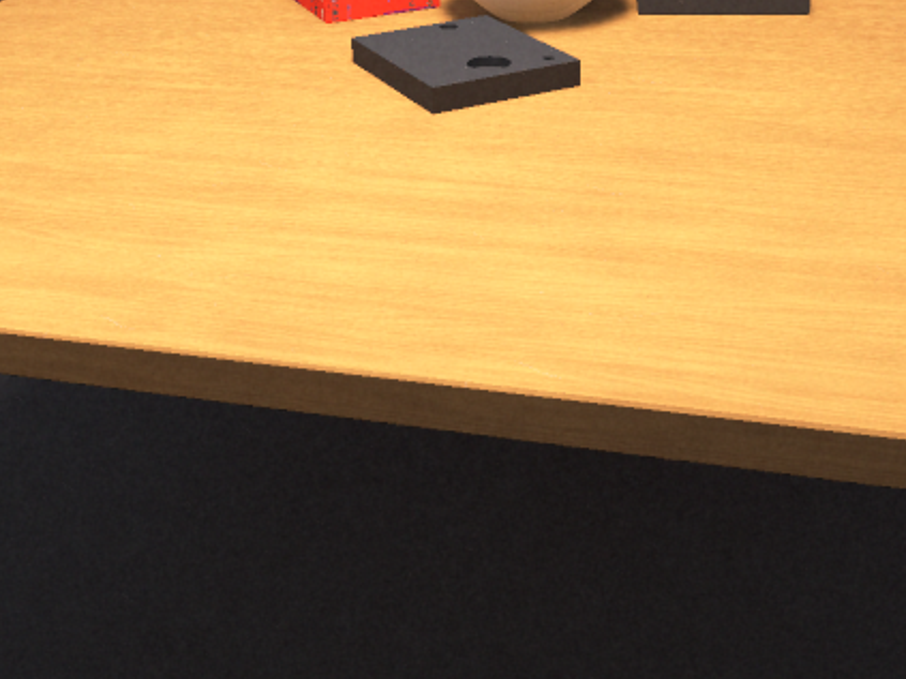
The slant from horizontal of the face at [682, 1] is 90°.
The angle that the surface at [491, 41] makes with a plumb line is 90°.
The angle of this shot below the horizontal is 30°.
